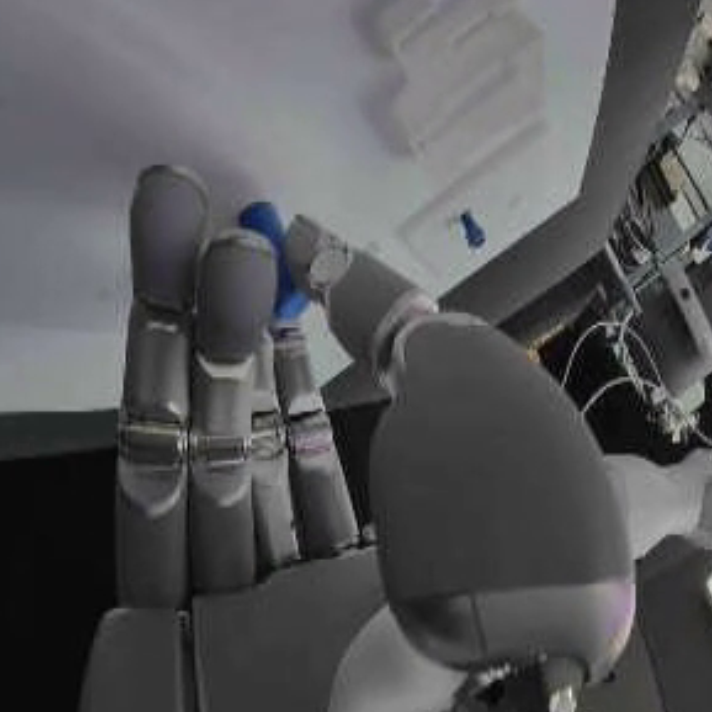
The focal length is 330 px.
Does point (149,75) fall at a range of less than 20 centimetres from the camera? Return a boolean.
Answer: true
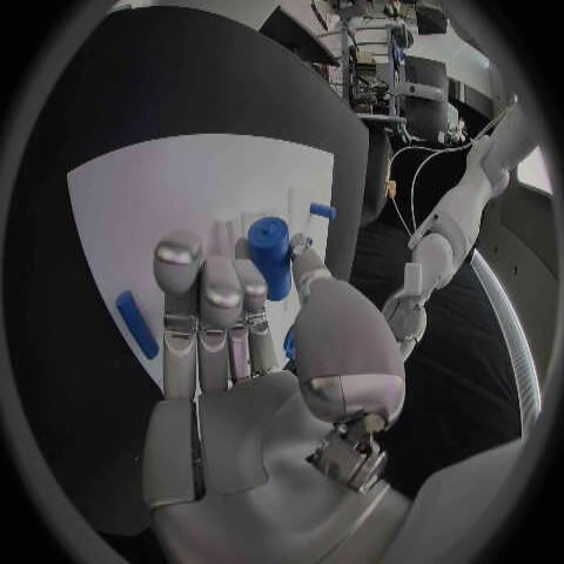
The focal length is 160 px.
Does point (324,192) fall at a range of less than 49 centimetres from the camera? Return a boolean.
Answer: true
